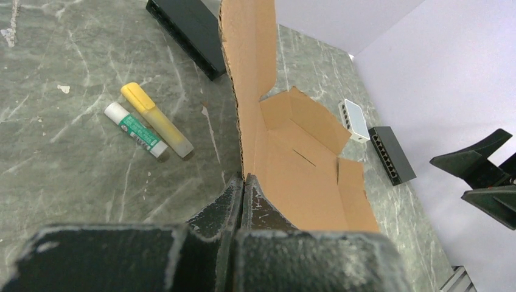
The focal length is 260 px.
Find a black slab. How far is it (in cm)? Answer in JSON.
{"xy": [189, 31], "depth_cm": 42.8}
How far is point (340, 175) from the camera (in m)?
0.531
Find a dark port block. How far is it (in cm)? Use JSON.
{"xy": [392, 155], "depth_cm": 67.9}
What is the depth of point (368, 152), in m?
0.660
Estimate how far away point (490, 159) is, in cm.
64.7
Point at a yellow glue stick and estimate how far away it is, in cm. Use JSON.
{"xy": [155, 121], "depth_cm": 33.5}
